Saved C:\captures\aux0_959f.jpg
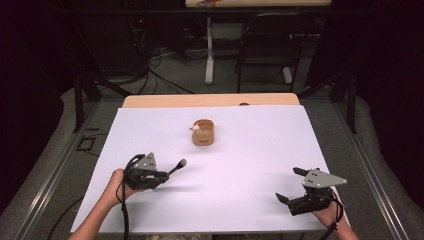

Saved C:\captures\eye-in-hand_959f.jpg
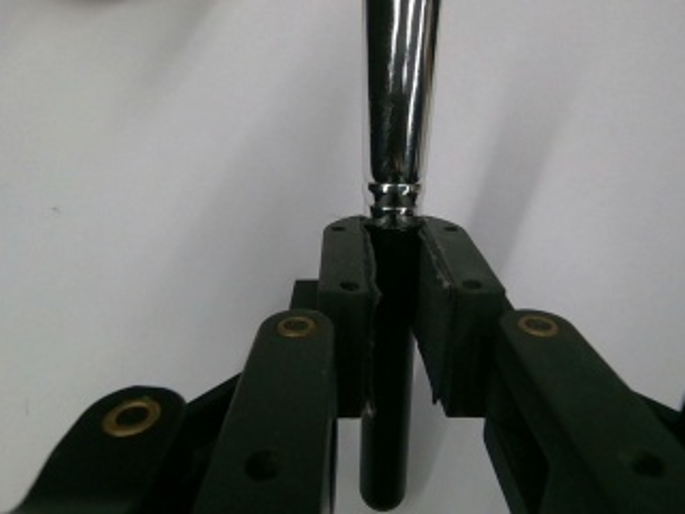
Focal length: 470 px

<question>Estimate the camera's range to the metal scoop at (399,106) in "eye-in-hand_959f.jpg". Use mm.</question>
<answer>Somewhere near 89 millimeters.</answer>
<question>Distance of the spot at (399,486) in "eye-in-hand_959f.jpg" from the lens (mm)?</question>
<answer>It's about 114 millimeters away.</answer>
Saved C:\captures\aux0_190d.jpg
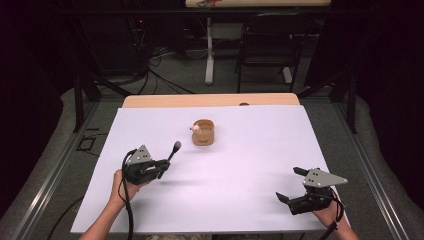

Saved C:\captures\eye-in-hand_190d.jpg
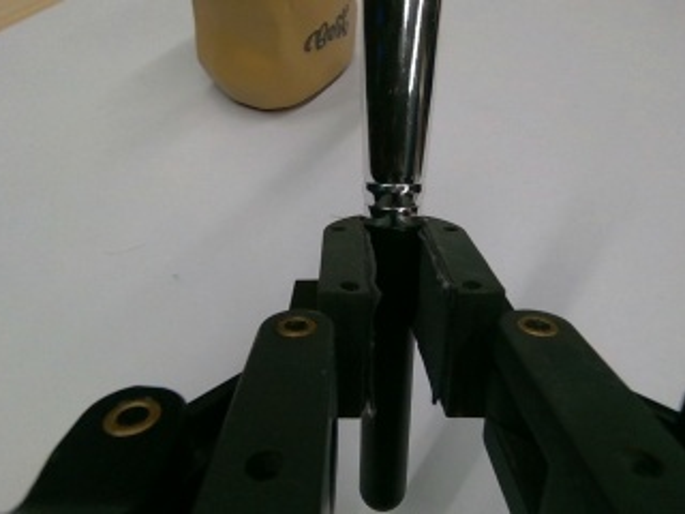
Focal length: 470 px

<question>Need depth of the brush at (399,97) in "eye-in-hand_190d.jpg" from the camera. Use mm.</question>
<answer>About 89 millimeters from the camera.</answer>
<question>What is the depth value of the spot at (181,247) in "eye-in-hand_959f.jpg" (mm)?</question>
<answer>Depth: 153 millimeters.</answer>
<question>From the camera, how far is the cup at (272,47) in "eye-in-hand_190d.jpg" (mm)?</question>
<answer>208 millimeters from the camera.</answer>
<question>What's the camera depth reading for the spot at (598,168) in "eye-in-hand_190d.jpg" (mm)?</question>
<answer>206 millimeters or so.</answer>
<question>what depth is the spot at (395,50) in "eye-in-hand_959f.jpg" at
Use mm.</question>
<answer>It's roughly 85 millimeters from the lens.</answer>
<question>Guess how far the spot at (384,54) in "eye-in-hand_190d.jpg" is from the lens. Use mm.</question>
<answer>I'd say 86 millimeters.</answer>
